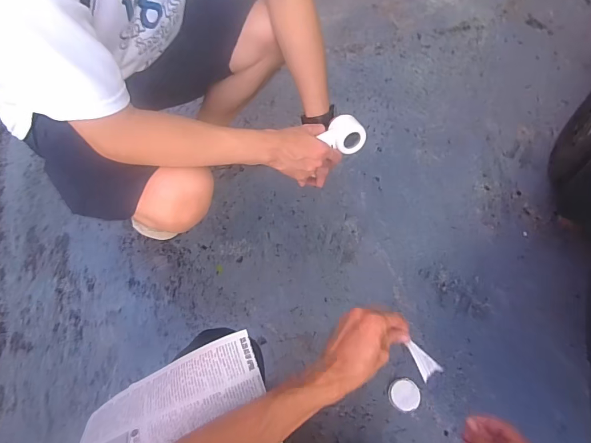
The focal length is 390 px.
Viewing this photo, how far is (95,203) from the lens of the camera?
607 millimetres

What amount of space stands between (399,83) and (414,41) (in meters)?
0.227

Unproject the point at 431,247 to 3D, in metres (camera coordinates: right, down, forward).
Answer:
(0.344, 0.066, 0.980)

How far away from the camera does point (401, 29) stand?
1.400 metres

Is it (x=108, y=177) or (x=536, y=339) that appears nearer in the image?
(x=108, y=177)

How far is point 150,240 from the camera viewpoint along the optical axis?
38.83 inches

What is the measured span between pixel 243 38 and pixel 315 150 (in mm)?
257

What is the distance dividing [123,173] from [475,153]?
38.38 inches

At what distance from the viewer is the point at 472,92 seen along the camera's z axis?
1.279 metres

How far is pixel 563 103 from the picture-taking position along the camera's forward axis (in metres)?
1.240

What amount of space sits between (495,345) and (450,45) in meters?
1.045

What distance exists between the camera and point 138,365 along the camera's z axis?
2.760 feet

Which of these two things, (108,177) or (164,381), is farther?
(108,177)

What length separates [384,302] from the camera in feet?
2.995

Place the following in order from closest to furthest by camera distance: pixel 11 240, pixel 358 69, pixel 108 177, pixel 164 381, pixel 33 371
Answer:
pixel 164 381 < pixel 108 177 < pixel 33 371 < pixel 11 240 < pixel 358 69

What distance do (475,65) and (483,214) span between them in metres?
0.613

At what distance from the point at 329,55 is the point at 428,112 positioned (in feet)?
1.291

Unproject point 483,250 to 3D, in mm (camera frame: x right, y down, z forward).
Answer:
(481, 75, 988)

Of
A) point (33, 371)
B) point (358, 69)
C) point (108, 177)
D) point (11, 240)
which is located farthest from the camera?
point (358, 69)

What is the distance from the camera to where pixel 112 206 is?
598 millimetres

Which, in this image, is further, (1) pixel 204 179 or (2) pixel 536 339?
(2) pixel 536 339

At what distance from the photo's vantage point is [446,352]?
86.8cm

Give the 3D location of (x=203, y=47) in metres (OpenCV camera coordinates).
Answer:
(-0.184, -0.348, 0.774)
